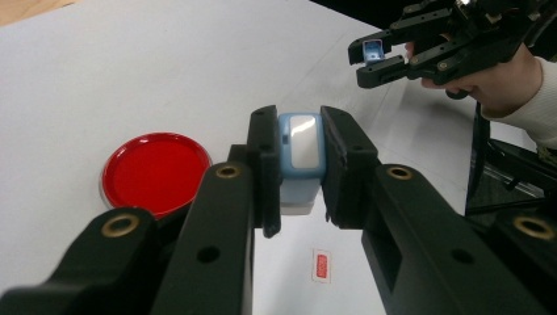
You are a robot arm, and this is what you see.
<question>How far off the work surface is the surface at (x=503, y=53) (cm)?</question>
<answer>10.5 centimetres.</answer>
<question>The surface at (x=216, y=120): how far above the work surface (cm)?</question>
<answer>0.0 centimetres.</answer>
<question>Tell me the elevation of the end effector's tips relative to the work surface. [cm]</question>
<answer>11.9 centimetres.</answer>
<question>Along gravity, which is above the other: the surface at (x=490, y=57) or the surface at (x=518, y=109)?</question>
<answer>The surface at (x=490, y=57).</answer>
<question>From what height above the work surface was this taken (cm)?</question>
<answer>19.9 centimetres.</answer>
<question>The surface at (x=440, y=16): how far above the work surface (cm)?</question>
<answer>10.5 centimetres.</answer>
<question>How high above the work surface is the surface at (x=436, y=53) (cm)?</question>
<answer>9.1 centimetres.</answer>
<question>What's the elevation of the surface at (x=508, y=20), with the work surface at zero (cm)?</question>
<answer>12.3 centimetres.</answer>
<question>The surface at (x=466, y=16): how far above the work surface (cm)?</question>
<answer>11.5 centimetres.</answer>
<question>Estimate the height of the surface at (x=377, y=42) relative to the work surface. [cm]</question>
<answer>7.7 centimetres.</answer>
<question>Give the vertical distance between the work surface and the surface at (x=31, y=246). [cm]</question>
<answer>0.0 centimetres.</answer>
